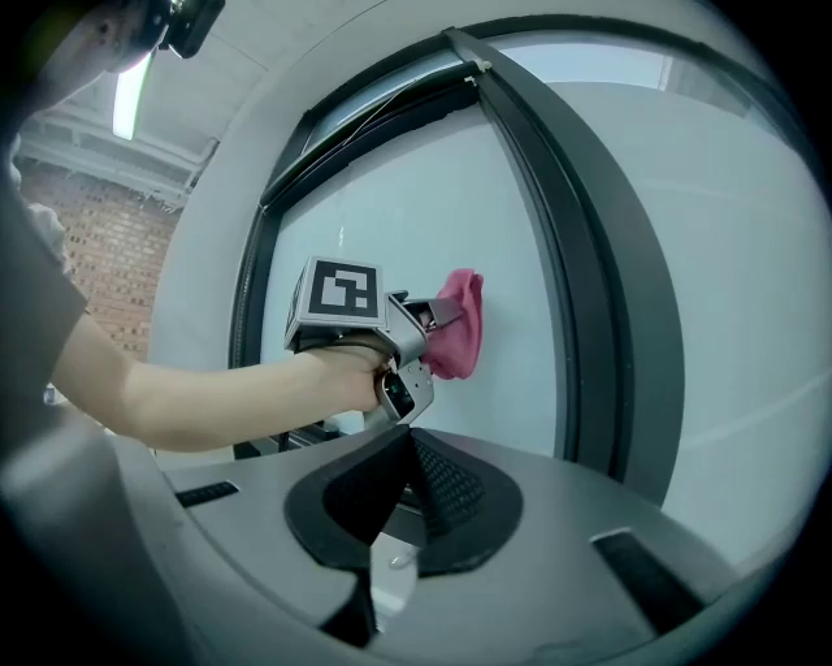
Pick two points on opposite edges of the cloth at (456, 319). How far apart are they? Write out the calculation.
Physical size ≈ 14.6 cm
Endpoints: (448, 378), (464, 268)
Apparent size = √((464 - 448)² + (378 - 268)²) = 111 px
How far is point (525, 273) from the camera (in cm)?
25.1
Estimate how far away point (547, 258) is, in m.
0.200
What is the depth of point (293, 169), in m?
0.483
